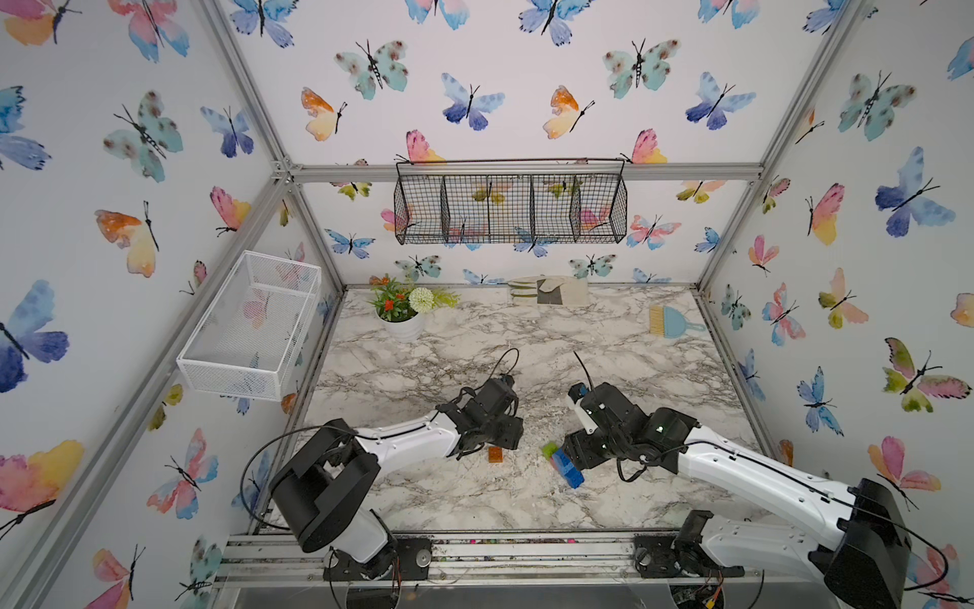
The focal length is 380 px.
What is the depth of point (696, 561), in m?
0.646
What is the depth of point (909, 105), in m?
0.631
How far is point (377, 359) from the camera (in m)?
1.062
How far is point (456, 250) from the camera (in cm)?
116.8
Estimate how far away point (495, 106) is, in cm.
85.9
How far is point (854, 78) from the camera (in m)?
0.728
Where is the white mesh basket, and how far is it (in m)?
(258, 318), 0.894 m
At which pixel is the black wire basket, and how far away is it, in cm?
(447, 200), 99.4 cm
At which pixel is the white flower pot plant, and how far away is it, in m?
(400, 307), 0.987 m
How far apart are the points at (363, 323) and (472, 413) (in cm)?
60.5
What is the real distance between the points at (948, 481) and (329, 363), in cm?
126.2
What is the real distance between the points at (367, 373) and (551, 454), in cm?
52.8
